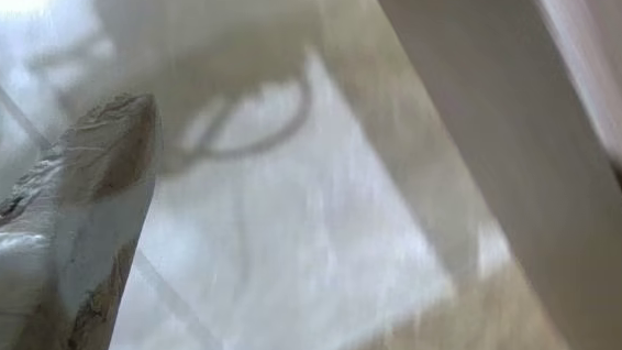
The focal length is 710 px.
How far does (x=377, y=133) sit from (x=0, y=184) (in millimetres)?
317

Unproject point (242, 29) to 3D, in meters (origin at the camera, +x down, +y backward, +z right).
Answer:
(-0.117, -0.573, -0.053)

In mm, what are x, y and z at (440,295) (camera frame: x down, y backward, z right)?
(118, -689, 128)

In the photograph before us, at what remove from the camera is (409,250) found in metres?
0.668

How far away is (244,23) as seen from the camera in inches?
22.51

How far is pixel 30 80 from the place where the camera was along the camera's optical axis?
56.9cm

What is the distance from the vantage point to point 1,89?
56.9cm

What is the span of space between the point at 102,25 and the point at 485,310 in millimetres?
407

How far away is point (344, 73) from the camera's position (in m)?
0.597

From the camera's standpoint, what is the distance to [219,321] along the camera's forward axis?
26.38 inches

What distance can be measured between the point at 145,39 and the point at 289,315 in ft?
0.935

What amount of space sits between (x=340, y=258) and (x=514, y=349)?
0.177 metres

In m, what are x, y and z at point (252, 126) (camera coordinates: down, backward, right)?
(-0.042, -0.605, -0.048)

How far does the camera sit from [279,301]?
670 millimetres

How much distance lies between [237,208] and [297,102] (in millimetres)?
108

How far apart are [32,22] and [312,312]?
0.348m

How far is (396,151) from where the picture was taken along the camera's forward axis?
24.80 inches

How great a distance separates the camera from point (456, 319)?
65.2 cm
